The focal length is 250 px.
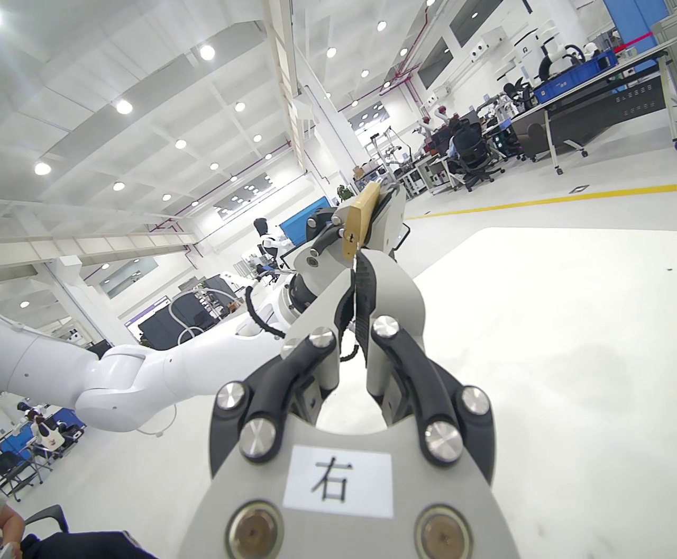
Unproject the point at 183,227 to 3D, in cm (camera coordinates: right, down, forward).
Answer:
(-391.3, -90.9, 610.4)

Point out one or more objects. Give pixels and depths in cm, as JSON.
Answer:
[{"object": "key", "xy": [362, 255], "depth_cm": 12.1}, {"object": "brass padlock", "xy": [359, 219], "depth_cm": 15.6}]

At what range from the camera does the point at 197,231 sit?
20.138 feet

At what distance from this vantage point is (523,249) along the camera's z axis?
0.446 m

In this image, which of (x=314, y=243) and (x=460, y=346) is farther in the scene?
(x=460, y=346)

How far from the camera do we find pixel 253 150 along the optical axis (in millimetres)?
5741

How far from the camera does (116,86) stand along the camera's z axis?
8.661 feet

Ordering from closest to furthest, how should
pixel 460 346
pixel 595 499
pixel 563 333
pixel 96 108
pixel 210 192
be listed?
pixel 595 499 < pixel 563 333 < pixel 460 346 < pixel 96 108 < pixel 210 192

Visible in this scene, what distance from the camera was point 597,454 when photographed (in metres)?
0.167

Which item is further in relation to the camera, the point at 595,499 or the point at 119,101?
the point at 119,101

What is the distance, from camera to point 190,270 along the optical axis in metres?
6.015

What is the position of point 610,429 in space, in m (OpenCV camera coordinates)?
(0.206, 0.128, 0.173)

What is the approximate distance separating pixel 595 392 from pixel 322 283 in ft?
0.840

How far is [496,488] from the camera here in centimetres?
19.1

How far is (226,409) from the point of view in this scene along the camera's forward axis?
0.068m

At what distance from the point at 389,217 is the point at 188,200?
698.7 centimetres

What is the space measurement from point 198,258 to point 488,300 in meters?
6.831

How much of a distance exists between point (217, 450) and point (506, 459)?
257 mm
